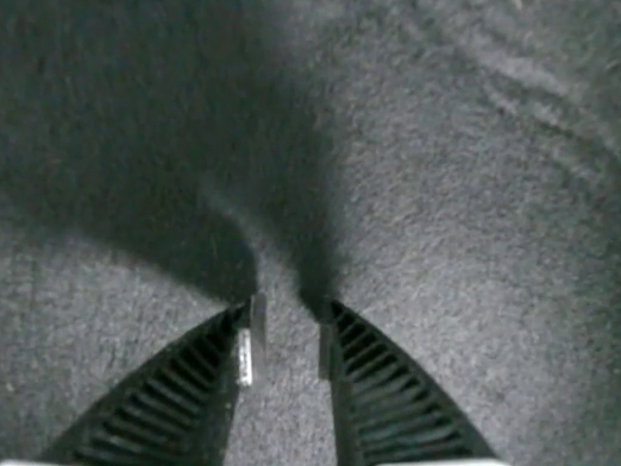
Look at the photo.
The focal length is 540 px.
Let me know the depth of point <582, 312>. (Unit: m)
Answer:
Looks like 0.130 m.
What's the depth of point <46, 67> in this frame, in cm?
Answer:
I'd say 10.7 cm.
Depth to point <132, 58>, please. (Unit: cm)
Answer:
Point <132, 58> sits about 10.7 cm away.
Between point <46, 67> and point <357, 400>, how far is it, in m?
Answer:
That's roughly 0.087 m.
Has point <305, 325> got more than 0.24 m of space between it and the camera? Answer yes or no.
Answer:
no
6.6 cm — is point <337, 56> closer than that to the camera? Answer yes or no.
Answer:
no
